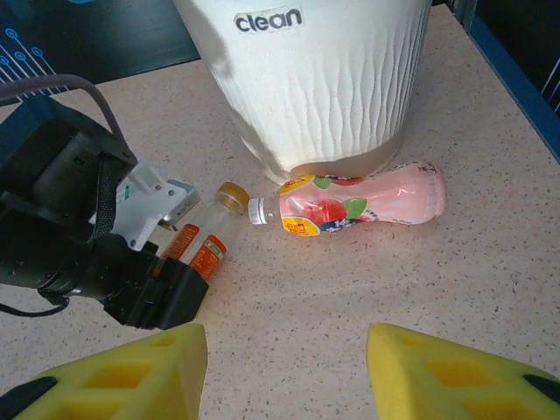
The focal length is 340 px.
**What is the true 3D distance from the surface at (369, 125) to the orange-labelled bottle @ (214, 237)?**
approx. 20.5 centimeters

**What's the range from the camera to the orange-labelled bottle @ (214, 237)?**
approx. 38.6 centimeters

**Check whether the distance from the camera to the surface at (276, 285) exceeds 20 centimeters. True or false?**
true

